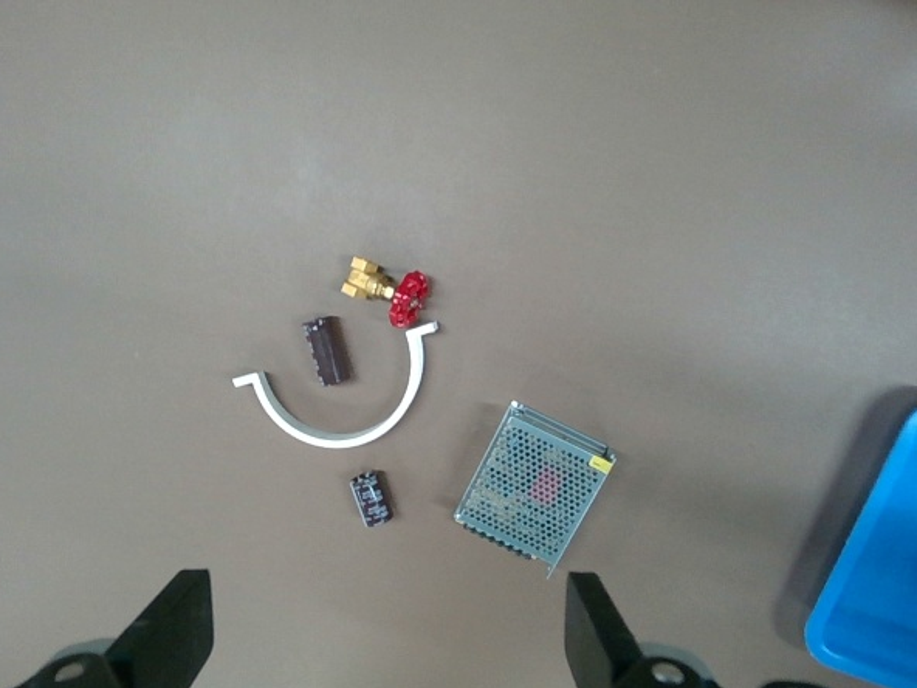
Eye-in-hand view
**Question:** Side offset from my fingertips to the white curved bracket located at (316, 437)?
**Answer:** Left by 94 millimetres

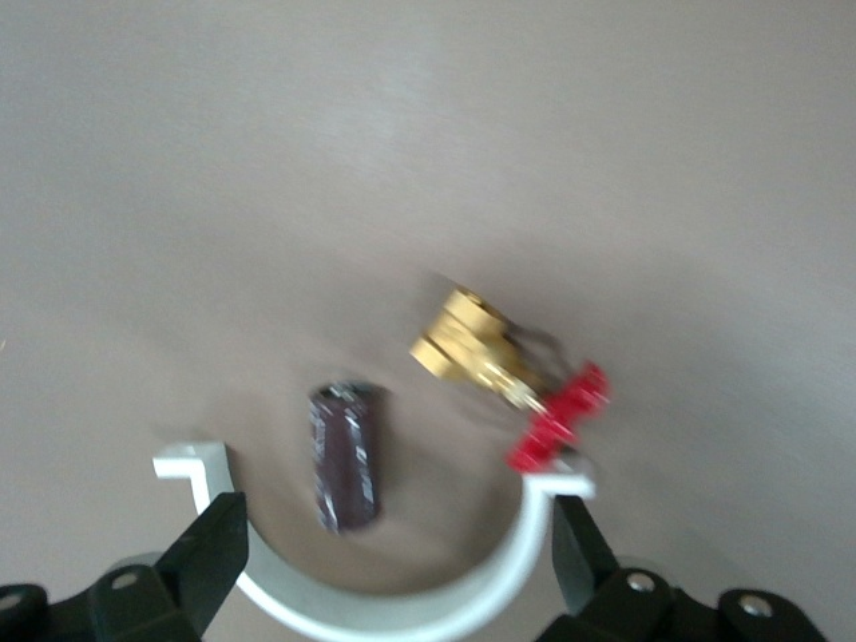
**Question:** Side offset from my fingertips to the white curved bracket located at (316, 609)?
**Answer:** Left by 46 millimetres

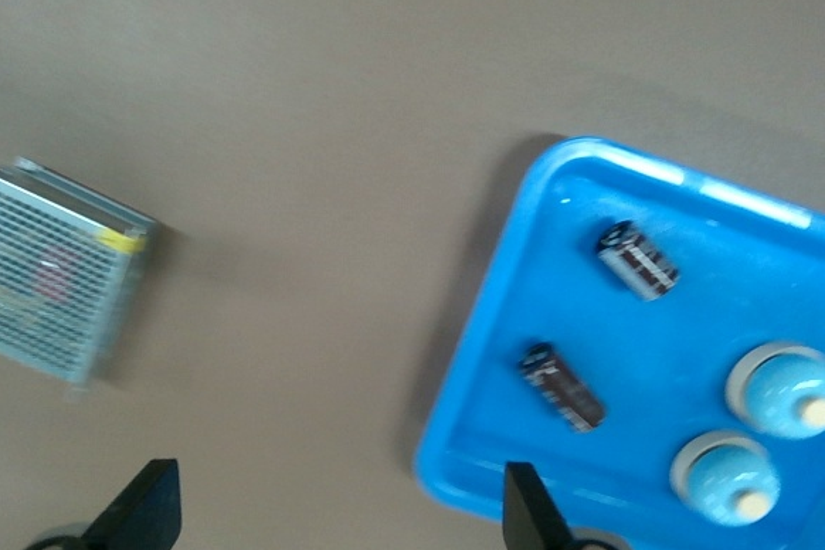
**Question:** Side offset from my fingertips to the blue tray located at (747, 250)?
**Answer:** Right by 256 millimetres

